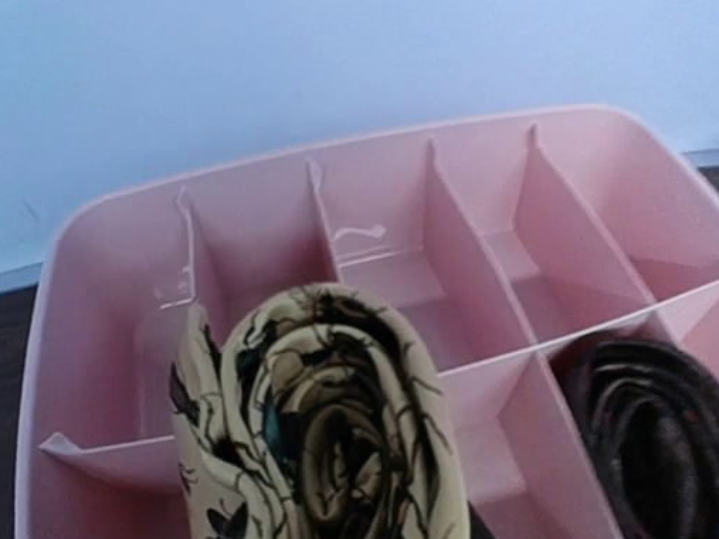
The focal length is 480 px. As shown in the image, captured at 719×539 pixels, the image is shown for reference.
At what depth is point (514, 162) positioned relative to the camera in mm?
243

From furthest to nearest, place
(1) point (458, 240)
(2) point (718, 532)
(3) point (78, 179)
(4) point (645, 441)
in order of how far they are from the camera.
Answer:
(3) point (78, 179) > (1) point (458, 240) > (4) point (645, 441) > (2) point (718, 532)

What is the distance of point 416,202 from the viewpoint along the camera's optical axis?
0.814ft

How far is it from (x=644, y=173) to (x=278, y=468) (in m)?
0.237

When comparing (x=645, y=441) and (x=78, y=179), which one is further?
(x=78, y=179)

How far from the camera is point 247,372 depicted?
0.081 metres

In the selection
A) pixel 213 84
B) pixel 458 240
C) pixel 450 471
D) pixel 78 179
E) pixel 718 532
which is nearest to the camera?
pixel 450 471

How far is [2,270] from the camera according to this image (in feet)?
0.990

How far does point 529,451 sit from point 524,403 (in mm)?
23

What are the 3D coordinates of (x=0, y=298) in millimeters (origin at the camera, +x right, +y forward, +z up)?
(-254, 272, -20)

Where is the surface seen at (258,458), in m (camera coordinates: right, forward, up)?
(-0.016, 0.071, -0.030)

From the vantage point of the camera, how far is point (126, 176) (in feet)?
0.906

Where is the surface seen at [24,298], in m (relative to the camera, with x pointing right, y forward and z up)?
(-0.230, 0.272, -0.019)

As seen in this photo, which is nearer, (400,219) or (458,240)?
(458,240)

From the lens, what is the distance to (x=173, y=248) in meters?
0.229

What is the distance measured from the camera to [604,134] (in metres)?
0.232

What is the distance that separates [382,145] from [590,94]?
0.185 m

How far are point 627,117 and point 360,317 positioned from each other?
221 mm

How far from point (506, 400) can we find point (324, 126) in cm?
18.8

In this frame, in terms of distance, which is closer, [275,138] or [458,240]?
[458,240]

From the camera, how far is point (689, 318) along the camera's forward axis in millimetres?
187

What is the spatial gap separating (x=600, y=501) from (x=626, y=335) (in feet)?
0.240

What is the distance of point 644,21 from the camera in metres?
0.257
